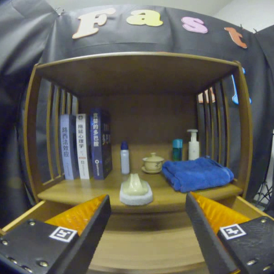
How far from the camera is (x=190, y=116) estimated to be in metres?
0.63

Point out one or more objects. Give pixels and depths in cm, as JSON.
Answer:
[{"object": "pump bottle", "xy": [193, 145], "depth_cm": 55.2}, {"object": "pulled-out drawer", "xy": [146, 248], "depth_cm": 26.1}, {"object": "countertop", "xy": [81, 190], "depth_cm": 37.3}]

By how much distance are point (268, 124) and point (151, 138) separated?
2.578 ft

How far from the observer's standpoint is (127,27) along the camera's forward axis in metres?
0.67

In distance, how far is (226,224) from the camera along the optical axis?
70 mm

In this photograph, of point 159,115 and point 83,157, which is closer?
point 83,157

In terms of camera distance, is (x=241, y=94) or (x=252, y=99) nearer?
(x=241, y=94)

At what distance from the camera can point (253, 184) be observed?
0.73 meters

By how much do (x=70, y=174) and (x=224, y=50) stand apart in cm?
111.8

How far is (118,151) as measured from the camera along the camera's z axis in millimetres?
637

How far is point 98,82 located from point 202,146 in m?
0.47

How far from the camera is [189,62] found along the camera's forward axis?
30.7 cm

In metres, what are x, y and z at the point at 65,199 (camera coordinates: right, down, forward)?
(-0.176, 0.172, 0.304)

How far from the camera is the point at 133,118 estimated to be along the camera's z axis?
24.95 inches

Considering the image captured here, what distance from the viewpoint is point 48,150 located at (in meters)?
0.39

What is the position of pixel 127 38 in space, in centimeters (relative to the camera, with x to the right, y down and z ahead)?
(-6.8, -63.1, 66.7)

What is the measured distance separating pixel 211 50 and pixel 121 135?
778 millimetres

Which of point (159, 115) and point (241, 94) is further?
point (159, 115)
